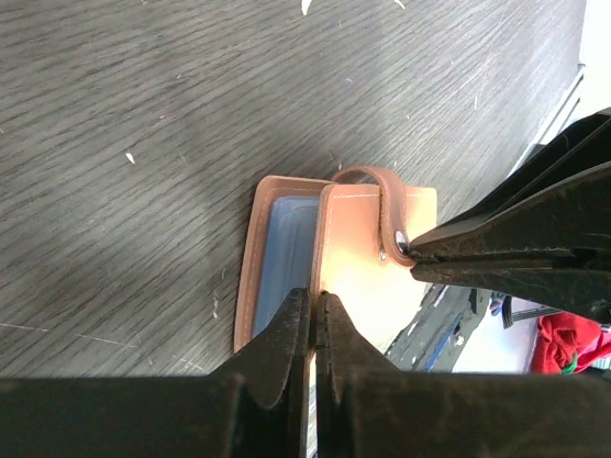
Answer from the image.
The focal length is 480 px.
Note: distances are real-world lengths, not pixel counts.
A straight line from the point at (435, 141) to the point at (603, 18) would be four hundred fifty-four millimetres long.
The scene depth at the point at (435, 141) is two hundred sixty-six millimetres.
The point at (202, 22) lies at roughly one hundred twenty-six millimetres from the camera.
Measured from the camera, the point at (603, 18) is five hundred fifty-eight millimetres away.
